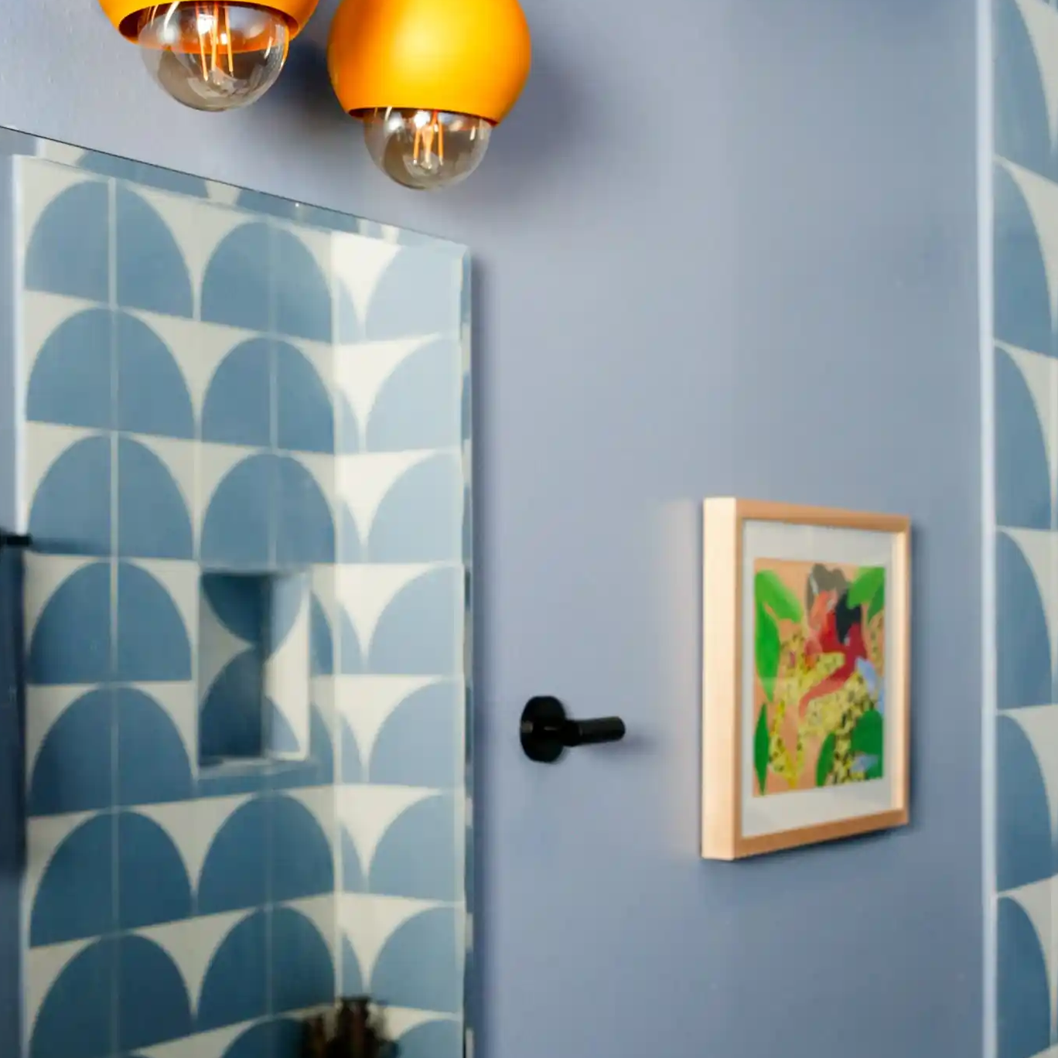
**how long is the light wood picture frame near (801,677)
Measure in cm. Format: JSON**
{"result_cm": 26}

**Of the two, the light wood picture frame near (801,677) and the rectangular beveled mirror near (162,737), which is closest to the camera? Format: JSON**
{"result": "rectangular beveled mirror"}

